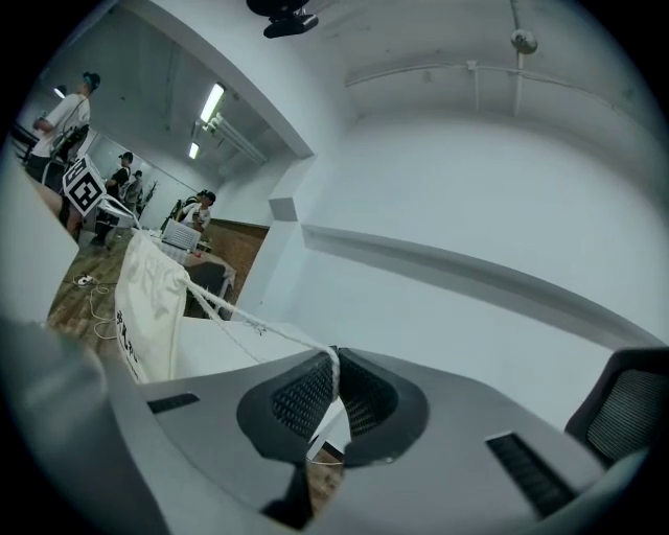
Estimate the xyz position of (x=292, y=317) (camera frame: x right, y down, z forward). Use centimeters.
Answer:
(-36.4, 42.0, 124.7)

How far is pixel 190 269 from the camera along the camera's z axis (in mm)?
1287

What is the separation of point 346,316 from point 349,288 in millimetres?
186

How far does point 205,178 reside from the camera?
422.1 centimetres

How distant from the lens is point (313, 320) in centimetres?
113.7

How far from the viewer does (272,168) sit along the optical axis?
236.6 cm

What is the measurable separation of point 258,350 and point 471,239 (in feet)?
3.612

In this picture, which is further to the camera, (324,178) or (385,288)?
(324,178)

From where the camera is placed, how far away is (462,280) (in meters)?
0.735

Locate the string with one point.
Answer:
(336, 370)

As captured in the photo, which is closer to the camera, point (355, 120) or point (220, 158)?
point (355, 120)

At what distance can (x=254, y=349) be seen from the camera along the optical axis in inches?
21.17

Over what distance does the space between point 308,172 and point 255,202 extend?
138.9cm

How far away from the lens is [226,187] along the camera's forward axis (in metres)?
3.993

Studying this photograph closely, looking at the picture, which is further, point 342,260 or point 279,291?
point 279,291

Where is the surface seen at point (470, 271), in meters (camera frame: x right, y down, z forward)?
(0.750, 0.026, 0.720)

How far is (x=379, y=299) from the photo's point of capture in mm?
946

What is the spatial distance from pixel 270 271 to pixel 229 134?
3.001 meters

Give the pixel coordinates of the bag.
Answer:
(146, 304)
